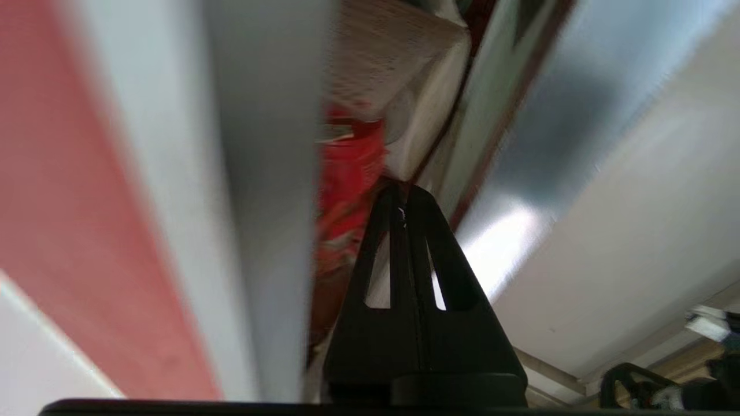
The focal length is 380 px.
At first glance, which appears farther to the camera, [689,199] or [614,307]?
[614,307]

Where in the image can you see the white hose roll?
(431, 115)

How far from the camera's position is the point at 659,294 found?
0.90 m

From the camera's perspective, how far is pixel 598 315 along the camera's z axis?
1.01 meters

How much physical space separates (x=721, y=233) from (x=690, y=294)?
198mm

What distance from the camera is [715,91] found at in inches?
23.38

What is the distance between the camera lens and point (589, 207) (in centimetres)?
80.7

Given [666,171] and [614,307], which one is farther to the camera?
[614,307]

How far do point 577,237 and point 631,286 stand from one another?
0.20m

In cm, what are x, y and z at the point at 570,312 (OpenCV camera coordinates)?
(56.1, 27.8, 104.3)

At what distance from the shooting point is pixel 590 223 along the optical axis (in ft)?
2.74

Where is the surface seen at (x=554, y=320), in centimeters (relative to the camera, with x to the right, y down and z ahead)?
(54.0, 31.4, 109.0)

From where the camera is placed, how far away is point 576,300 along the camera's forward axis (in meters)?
1.00

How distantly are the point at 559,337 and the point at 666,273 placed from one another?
387mm

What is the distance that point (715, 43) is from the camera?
0.56m

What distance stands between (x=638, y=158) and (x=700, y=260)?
0.995 ft

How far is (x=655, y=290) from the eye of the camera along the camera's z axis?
2.936ft
